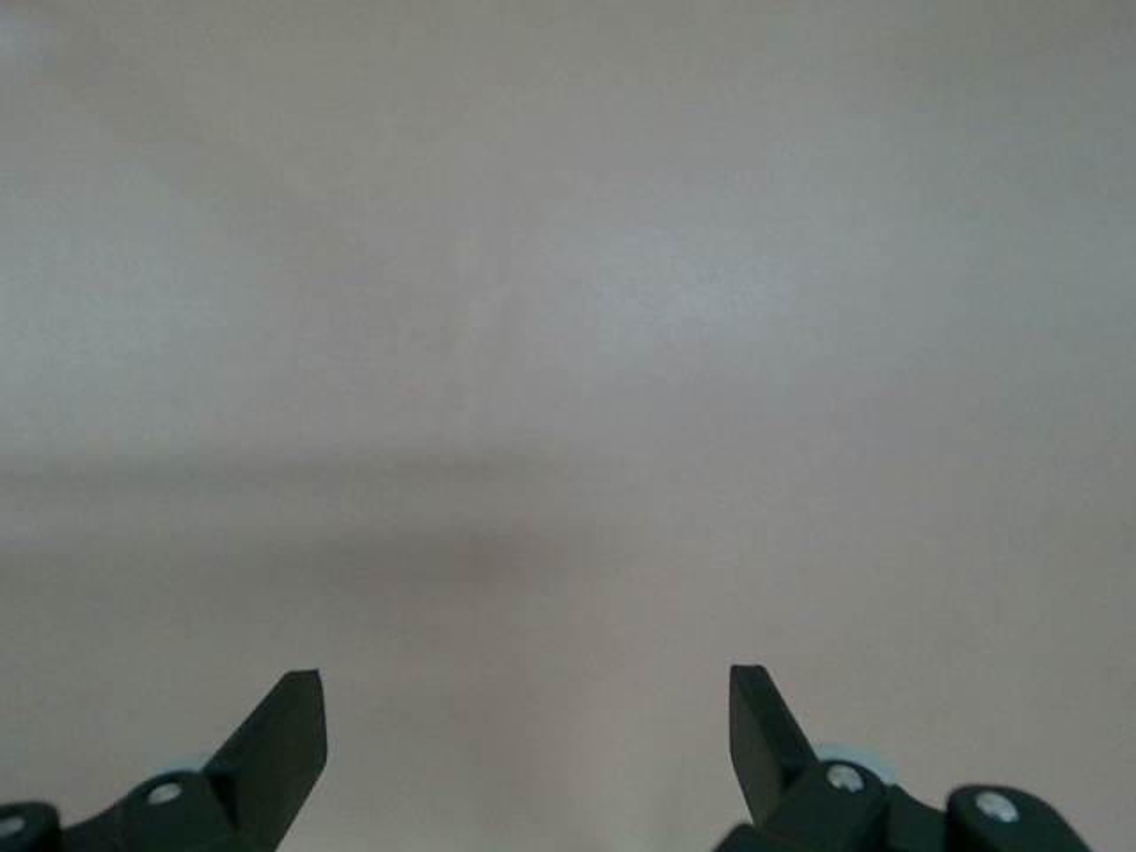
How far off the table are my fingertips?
493 millimetres

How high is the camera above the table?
650 millimetres

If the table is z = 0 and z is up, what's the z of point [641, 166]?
0 millimetres

